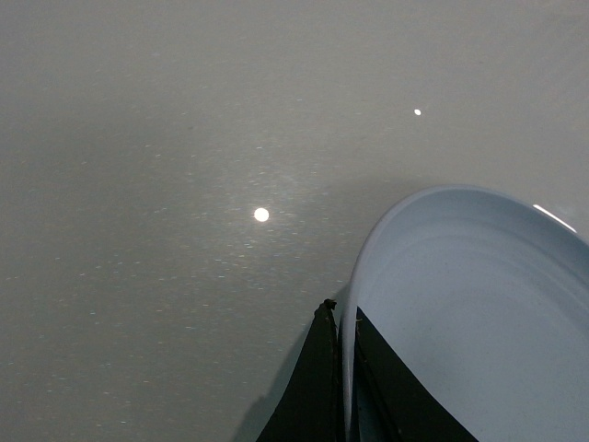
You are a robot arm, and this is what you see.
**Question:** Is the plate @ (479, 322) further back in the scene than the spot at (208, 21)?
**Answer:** No.

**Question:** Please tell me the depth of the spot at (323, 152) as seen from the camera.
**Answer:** 18.2 centimetres.

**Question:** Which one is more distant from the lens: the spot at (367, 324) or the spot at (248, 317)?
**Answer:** The spot at (248, 317).

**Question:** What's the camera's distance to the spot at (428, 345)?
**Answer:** 12.9 centimetres.

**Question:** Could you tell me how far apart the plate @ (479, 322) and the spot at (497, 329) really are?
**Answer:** 1.0 centimetres.

